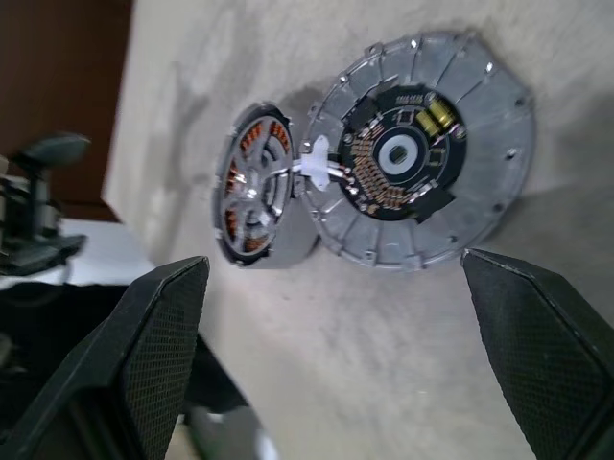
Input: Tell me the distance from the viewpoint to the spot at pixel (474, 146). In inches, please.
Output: That's 4.9 inches.
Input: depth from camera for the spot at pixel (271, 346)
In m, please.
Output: It's 0.241 meters away.
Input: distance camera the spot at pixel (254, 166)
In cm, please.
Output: That's 20.8 centimeters.
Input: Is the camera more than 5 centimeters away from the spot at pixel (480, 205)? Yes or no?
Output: yes
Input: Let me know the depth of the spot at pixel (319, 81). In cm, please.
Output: About 20.9 centimeters.
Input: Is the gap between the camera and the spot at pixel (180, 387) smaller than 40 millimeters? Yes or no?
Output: no
